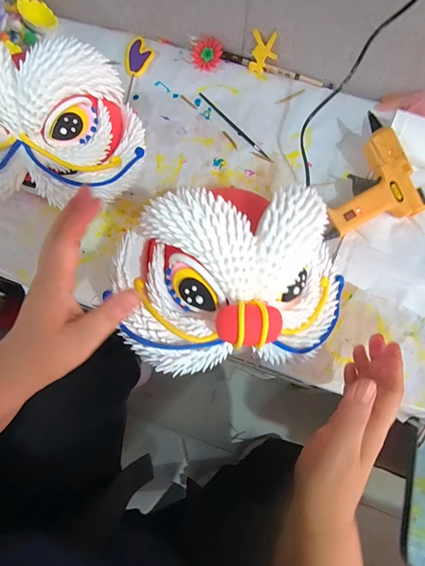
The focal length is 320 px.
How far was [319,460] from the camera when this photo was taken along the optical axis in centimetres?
24.1

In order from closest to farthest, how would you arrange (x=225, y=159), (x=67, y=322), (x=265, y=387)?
(x=67, y=322) < (x=225, y=159) < (x=265, y=387)

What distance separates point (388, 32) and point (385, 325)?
15.10 inches

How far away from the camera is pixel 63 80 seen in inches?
12.56

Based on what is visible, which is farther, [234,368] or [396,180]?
[234,368]

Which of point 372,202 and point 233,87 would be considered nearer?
point 372,202

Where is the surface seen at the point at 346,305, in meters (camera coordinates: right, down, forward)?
(0.160, 0.027, 0.387)

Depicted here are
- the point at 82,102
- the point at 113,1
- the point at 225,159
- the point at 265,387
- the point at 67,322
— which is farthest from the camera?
the point at 265,387

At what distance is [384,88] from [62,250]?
0.507 meters

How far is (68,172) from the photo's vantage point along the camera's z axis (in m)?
0.368

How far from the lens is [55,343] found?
0.234m

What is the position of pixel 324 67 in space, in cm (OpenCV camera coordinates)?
(16.9, -32.4, 48.9)

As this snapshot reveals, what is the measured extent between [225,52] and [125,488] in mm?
629

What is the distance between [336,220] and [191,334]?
24.4 centimetres

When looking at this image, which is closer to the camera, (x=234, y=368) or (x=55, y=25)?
(x=55, y=25)

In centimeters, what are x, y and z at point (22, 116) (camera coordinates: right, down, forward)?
(-19.1, -16.8, 32.6)

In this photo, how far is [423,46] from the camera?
0.426 m

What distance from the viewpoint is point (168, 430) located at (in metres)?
0.845

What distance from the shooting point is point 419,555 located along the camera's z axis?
430 mm

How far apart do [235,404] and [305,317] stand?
2.074 ft

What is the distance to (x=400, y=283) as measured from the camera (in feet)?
1.292

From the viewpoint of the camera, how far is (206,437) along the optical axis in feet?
2.802

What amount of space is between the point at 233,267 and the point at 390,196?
279 millimetres
